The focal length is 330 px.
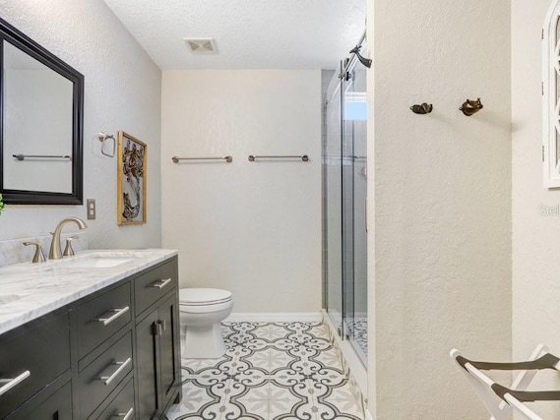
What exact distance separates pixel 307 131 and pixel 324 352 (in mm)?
1838

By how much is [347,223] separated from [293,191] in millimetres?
810

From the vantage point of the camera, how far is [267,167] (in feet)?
9.74

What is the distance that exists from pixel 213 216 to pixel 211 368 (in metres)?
1.29

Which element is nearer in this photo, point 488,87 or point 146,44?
point 488,87

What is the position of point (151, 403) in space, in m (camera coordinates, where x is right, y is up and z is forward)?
(-0.54, -0.82, 1.39)

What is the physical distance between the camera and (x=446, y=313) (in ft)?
4.55

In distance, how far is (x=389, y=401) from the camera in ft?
4.52

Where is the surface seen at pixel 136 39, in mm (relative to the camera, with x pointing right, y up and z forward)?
(-1065, 1262, 2454)

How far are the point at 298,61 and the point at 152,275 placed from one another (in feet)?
7.18

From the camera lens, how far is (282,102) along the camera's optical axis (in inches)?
117

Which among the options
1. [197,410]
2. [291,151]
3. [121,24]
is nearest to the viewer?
[197,410]

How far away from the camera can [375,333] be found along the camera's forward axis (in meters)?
1.38

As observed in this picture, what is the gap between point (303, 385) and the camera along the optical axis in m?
1.95

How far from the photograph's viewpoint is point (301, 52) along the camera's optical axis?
2651 millimetres

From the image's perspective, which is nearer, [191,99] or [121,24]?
[121,24]

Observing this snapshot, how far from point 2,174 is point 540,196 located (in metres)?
2.04

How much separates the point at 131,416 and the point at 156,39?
240 cm

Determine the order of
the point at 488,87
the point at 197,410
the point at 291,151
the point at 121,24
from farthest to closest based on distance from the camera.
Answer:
1. the point at 291,151
2. the point at 121,24
3. the point at 197,410
4. the point at 488,87

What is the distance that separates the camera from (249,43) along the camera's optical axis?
2514 millimetres

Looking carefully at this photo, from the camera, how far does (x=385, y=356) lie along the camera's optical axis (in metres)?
1.38

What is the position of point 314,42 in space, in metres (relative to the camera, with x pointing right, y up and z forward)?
(0.26, 1.27, 2.50)

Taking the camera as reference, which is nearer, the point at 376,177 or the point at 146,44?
the point at 376,177
